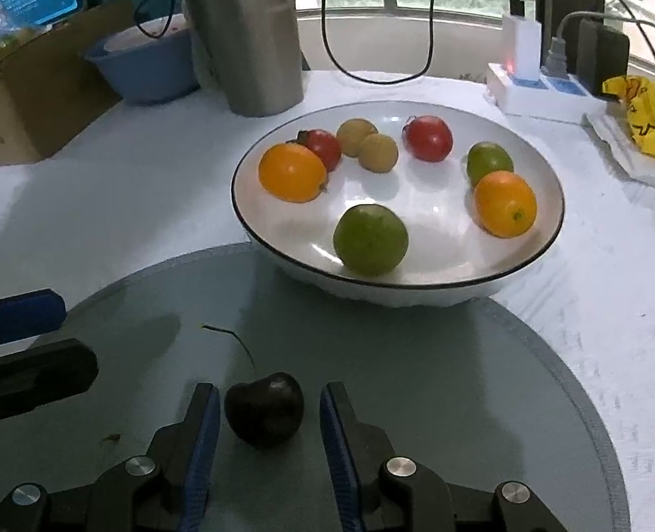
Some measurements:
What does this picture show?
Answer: It shows the open jaws of a gripper on either side of a dark cherry with a stem, with a white dish of green, orange, red and brown fruit behind it.
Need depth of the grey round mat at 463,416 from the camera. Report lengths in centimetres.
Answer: 13.3
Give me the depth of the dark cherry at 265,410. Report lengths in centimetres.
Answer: 11.6
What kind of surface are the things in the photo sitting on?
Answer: They are on a table with a white covering and a round grey mat at the front.
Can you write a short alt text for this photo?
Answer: A robot gripper reaches toward a dark cherry in front of a bowl of small colourful fruit.
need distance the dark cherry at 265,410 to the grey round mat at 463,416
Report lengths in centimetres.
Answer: 7.5
